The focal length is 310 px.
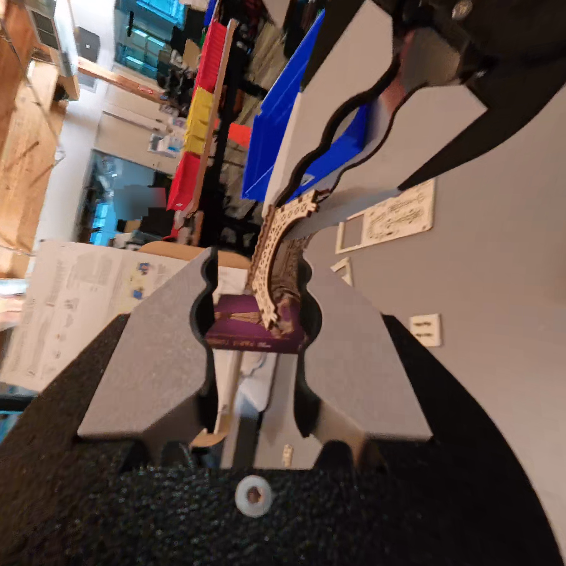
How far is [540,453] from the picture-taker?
236mm

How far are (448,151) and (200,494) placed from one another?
147mm

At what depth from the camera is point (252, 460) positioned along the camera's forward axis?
0.609 metres

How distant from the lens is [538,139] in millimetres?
281

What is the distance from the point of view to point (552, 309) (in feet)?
0.813

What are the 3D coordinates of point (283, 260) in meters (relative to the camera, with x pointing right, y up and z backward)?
(-0.001, 0.013, -0.177)

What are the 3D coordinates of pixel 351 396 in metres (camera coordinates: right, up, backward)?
(0.015, -0.026, -0.072)

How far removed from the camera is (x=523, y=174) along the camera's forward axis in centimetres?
28.5

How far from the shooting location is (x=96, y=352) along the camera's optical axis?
7.7 centimetres

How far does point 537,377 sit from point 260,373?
480 mm

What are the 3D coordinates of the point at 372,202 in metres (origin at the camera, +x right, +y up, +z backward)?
(0.041, 0.038, -0.152)

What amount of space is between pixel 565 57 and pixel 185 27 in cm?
605.8

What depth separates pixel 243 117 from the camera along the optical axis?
4430 millimetres

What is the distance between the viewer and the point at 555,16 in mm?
112

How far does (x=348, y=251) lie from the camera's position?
47.4 centimetres

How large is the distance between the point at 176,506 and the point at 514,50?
168mm

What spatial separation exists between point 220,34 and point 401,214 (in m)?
2.182

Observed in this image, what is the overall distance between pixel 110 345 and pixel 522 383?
0.962ft
